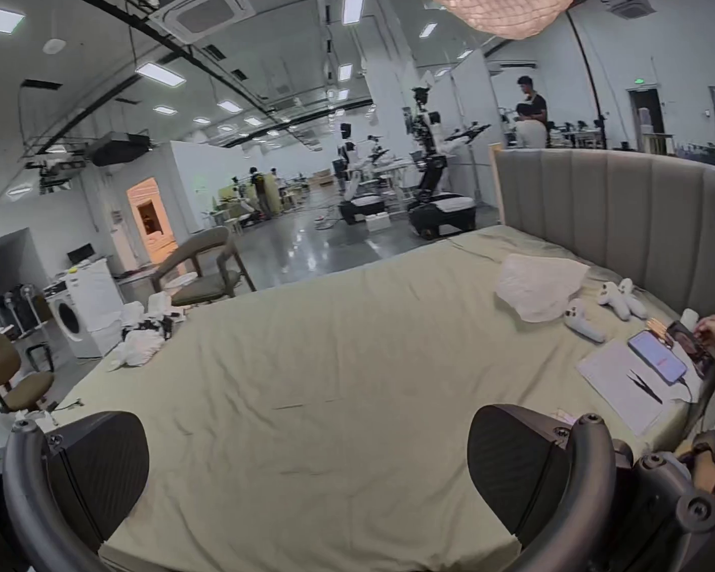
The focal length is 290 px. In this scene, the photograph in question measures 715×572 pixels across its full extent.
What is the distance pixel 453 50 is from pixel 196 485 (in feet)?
33.52

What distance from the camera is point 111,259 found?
5694 millimetres

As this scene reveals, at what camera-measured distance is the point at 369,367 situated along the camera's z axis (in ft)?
2.15

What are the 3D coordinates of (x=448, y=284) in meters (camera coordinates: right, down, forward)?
(0.300, -0.003, 0.923)

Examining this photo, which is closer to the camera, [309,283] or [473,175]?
[309,283]

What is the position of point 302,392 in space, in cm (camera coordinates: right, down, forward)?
(-11.8, 24.3, 61.9)

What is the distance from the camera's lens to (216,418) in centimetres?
56.8

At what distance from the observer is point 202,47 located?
15.114 ft

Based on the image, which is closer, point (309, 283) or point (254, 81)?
point (309, 283)

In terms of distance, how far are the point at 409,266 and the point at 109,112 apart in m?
8.36

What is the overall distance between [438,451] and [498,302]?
478 mm

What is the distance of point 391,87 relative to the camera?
5.20m

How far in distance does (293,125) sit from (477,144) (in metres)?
5.71

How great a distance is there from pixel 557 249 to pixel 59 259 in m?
8.60

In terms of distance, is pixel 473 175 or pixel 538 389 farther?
pixel 473 175

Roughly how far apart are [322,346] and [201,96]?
8419 mm

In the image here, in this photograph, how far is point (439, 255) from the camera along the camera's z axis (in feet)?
3.80

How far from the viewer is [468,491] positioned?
33.7 centimetres

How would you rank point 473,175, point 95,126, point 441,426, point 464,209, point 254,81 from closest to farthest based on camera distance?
point 441,426 < point 464,209 < point 473,175 < point 95,126 < point 254,81

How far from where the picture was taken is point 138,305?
110.6cm

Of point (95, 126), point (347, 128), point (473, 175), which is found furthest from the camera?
point (95, 126)

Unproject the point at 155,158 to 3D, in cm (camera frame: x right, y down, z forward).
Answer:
(-511.5, -328.8, 562.6)

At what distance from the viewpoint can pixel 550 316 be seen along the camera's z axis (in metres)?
0.61
